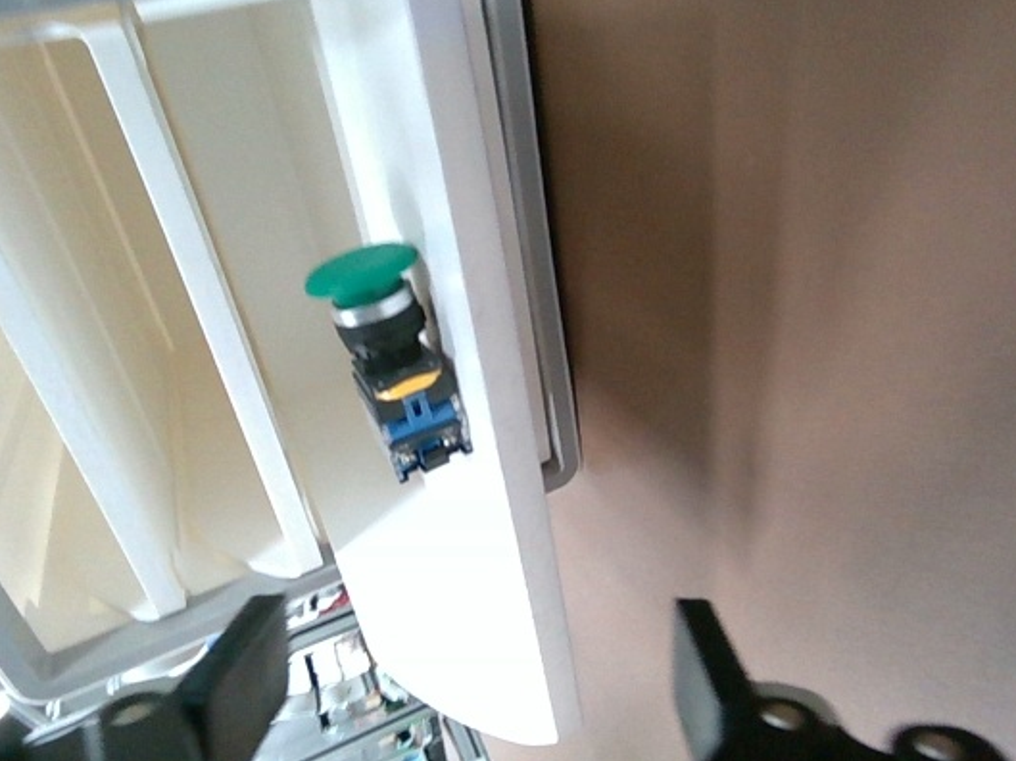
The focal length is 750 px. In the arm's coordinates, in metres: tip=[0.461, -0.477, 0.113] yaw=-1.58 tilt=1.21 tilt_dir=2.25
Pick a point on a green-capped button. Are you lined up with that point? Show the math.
Green-capped button: at (356, 279)
Where the gripper would land, going straight down: (878, 459)
Offset right in the picture ≈ -0.107 m
Offset up in the picture ≈ 0.028 m
Picture right, in the arm's axes = (cos(yaw), sin(yaw)) = (cos(-1.58), sin(-1.58)) = (-0.009, -1.000)
Picture up, in the arm's axes = (-sin(yaw), cos(yaw)) = (1.000, -0.009)
Move = offset right × picture right + offset up × picture up = -0.107 × (-0.009, -1.000) + 0.028 × (1.000, -0.009) = (0.029, 0.107) m
New position = tip + move = (0.461, -0.477) + (0.029, 0.107) = (0.490, -0.370) m
Length of the move = √(0.029² + 0.107²) = 0.111 m
Lined up (within 0.02 m)? 0.111 ≥ 0.02, so no
